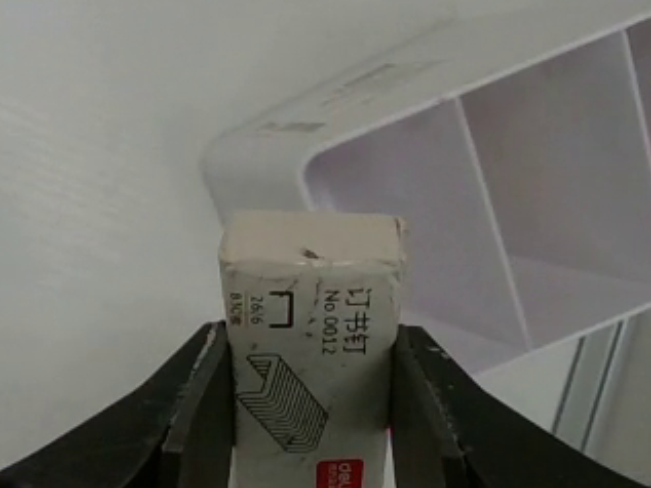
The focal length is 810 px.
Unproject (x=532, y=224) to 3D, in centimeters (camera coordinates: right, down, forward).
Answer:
(8.0, -0.8, 31.3)

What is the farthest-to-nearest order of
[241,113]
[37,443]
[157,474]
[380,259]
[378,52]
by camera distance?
1. [378,52]
2. [241,113]
3. [37,443]
4. [380,259]
5. [157,474]

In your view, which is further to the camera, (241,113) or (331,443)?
(241,113)

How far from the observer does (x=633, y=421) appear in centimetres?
52.4

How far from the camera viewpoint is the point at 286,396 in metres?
0.136

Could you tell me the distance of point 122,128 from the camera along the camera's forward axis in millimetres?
274

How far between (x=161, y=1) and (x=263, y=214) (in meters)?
0.165

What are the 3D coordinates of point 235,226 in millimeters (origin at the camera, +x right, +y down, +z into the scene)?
(-15, -3, 134)

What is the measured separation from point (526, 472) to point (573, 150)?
219 millimetres

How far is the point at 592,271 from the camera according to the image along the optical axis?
0.977ft

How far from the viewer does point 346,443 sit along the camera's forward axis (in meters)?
0.143

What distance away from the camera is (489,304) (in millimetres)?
270

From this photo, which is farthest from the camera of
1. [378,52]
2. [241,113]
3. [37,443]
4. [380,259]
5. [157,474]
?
[378,52]

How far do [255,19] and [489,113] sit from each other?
9.4 centimetres

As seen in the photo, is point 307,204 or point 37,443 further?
point 37,443

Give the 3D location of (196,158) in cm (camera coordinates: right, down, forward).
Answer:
(-4.7, -3.1, 29.1)

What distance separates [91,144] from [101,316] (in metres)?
0.059

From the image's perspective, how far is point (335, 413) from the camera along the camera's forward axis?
0.139 meters

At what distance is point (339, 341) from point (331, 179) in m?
0.191

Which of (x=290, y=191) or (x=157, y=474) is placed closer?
(x=157, y=474)

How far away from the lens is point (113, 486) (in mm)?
74

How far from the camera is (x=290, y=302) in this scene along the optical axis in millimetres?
127

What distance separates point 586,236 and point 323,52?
12.1cm
